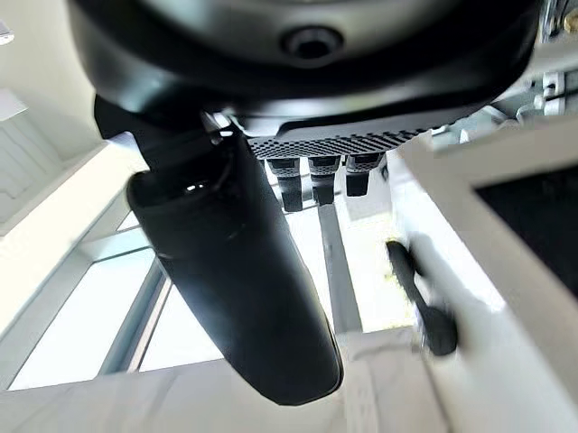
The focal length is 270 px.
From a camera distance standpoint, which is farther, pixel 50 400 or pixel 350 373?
pixel 50 400

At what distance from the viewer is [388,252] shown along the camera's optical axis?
1.502 feet

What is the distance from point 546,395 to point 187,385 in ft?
2.844

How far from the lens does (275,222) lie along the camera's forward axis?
0.068 m

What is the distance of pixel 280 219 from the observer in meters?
0.072

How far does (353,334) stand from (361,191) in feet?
2.308

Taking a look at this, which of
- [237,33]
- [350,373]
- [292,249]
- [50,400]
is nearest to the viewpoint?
[237,33]

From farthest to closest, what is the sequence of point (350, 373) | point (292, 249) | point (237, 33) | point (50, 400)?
point (50, 400)
point (350, 373)
point (292, 249)
point (237, 33)

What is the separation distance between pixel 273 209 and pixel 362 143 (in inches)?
1.30

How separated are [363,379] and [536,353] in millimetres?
578

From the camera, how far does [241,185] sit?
6.1 centimetres

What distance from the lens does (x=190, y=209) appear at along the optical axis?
57 millimetres

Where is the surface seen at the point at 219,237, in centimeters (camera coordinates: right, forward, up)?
(-1.5, 6.1, -0.3)

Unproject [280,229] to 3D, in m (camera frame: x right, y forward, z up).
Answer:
(-0.002, 0.070, -0.001)

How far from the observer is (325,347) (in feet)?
0.276

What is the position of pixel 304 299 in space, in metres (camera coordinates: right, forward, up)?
(0.005, 0.075, -0.020)

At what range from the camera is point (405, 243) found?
450 millimetres

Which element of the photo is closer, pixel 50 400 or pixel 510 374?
pixel 510 374

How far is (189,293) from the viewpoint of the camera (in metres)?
0.065

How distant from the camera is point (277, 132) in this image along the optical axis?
0.202ft

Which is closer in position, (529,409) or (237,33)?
(237,33)

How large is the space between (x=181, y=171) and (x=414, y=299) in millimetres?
382
